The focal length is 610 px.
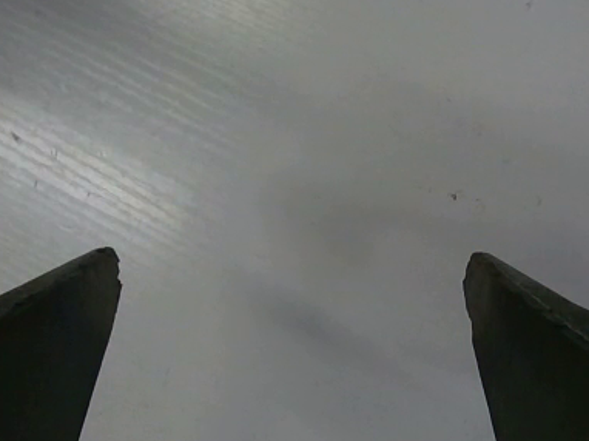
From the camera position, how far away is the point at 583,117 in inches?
8.07

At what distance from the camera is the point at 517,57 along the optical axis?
8.03 inches

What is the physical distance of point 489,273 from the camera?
0.420ft

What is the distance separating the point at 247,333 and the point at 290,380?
0.024m

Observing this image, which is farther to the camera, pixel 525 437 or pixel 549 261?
pixel 549 261

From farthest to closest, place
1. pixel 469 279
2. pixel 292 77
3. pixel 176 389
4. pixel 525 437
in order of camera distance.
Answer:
pixel 176 389 > pixel 292 77 > pixel 469 279 > pixel 525 437

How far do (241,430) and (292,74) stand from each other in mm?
136

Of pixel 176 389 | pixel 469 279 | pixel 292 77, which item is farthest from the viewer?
pixel 176 389

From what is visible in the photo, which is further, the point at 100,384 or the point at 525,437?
the point at 100,384

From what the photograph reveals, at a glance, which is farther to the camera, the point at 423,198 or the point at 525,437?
the point at 423,198

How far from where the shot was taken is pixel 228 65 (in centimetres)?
21.5

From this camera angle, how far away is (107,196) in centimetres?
22.8

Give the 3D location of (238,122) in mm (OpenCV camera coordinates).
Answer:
(-20, -35, 218)

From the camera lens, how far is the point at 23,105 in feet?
0.739

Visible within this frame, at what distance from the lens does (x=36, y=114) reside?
225mm

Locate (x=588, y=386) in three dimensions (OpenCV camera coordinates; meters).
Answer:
(0.040, 0.023, 0.082)

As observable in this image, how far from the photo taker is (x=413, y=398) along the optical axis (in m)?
0.228

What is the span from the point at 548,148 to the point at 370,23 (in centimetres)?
7.6

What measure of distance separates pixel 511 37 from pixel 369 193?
73 millimetres

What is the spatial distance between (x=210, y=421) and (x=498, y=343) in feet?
0.484

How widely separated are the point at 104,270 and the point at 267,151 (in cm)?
9.0

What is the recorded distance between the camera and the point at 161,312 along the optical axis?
0.233 m

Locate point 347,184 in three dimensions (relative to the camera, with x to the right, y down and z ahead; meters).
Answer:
(0.019, -0.013, 0.218)
